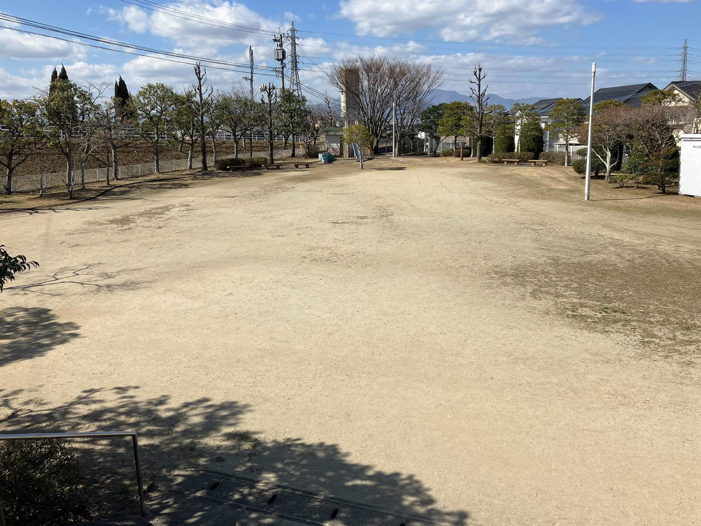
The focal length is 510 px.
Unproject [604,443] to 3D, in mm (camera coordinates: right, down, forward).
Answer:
(2558, 1820, 5189)

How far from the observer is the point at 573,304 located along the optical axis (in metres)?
9.42

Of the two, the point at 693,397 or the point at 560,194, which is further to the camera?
the point at 560,194

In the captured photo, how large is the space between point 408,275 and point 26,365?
288 inches

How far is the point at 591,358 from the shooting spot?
7203 millimetres

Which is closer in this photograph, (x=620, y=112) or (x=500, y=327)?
(x=500, y=327)

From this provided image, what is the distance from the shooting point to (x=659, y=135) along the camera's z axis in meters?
21.4

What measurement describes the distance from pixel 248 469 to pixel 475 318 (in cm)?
522

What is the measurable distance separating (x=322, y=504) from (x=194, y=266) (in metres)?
8.87

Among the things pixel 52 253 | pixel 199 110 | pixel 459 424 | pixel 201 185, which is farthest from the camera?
pixel 199 110

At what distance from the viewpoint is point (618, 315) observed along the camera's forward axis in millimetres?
8799

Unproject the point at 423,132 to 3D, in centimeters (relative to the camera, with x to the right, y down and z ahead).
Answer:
(819, -1462, 5703)

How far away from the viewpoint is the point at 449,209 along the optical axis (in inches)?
767

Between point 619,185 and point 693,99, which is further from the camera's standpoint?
point 693,99

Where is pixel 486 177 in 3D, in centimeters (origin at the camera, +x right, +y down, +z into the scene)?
(754, -477, 2829)

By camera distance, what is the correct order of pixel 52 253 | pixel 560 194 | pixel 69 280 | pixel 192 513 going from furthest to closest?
pixel 560 194 > pixel 52 253 > pixel 69 280 > pixel 192 513

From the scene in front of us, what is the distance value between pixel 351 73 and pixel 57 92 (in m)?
29.8

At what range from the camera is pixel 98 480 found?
4.51 metres

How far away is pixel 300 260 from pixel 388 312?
416 cm

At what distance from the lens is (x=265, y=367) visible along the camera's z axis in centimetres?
701

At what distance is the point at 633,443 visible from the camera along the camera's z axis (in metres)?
5.19

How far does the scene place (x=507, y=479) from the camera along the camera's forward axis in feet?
15.2

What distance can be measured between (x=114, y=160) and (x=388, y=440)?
26676 millimetres
